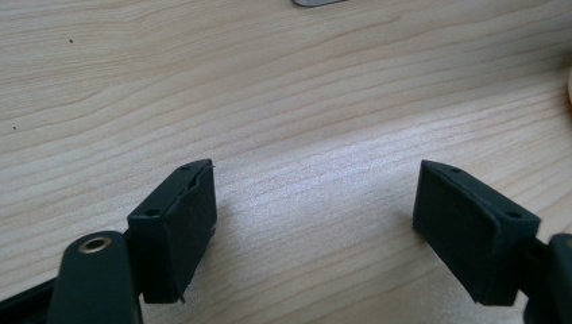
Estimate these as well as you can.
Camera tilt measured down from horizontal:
61°
